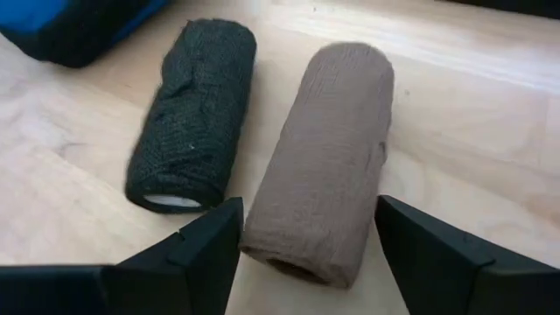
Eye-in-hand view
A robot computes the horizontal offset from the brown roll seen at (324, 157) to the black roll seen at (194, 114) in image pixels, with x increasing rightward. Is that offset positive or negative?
negative

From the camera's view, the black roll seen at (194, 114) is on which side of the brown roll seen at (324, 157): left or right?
left

